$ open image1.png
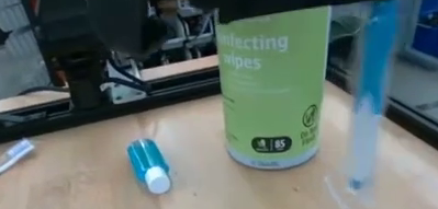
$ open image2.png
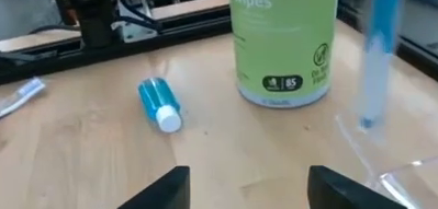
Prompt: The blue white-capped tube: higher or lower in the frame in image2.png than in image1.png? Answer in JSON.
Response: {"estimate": "higher"}

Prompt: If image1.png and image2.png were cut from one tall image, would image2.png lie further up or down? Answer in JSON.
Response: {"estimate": "down"}

